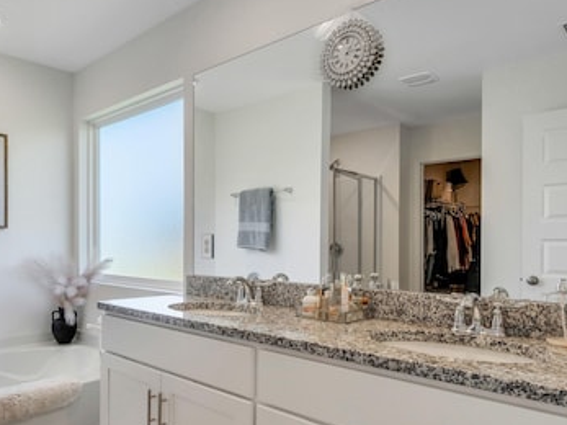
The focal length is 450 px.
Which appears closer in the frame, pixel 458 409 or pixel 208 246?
pixel 458 409

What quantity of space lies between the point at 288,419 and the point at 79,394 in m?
1.43

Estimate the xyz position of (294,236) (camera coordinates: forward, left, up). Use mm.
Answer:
(2084, -39, -113)

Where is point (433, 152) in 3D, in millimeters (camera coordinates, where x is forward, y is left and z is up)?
(1720, -516, 204)

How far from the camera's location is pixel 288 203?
6.96 feet

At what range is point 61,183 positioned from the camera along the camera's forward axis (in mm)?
3216

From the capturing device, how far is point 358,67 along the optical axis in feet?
6.28

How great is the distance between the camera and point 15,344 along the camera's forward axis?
2.82 metres

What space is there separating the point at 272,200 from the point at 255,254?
27cm

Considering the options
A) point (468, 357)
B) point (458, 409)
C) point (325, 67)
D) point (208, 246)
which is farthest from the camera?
point (208, 246)

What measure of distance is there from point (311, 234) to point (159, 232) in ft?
4.22

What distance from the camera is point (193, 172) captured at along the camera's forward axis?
246 centimetres

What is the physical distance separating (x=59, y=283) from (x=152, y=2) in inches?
75.6

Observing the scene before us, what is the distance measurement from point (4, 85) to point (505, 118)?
9.74 ft

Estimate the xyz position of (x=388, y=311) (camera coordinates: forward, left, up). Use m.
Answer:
(1.75, -0.38, -0.38)

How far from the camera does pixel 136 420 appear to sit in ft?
5.66

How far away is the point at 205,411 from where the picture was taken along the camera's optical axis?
1.48 meters

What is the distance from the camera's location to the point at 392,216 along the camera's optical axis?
1809 millimetres

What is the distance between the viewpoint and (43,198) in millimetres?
3090

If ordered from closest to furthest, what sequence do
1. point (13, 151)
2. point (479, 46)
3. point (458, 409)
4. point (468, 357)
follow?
point (458, 409) → point (468, 357) → point (479, 46) → point (13, 151)

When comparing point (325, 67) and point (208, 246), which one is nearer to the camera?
point (325, 67)

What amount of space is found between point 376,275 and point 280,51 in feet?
3.55

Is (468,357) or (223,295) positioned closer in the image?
(468,357)
